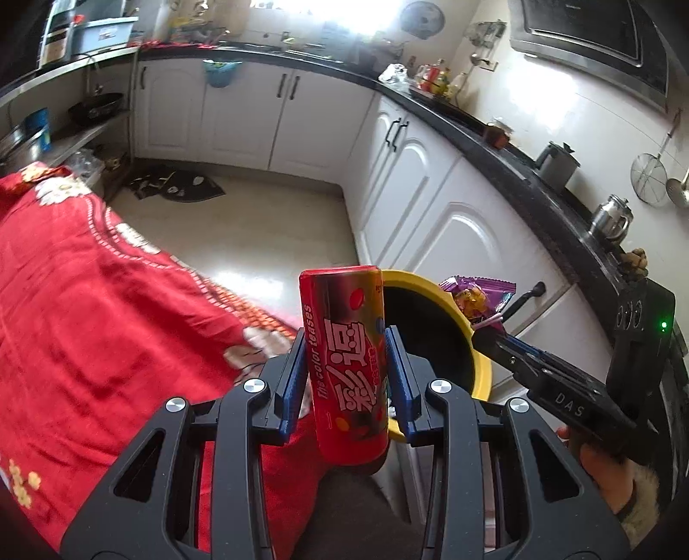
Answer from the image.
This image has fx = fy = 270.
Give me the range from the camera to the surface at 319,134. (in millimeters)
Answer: 1211
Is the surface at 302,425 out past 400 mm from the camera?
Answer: No
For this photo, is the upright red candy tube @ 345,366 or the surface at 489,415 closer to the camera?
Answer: surface at 489,415
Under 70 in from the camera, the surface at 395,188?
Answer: Yes
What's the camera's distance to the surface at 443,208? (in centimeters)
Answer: 58.5
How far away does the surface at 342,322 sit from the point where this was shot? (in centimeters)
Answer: 9.4
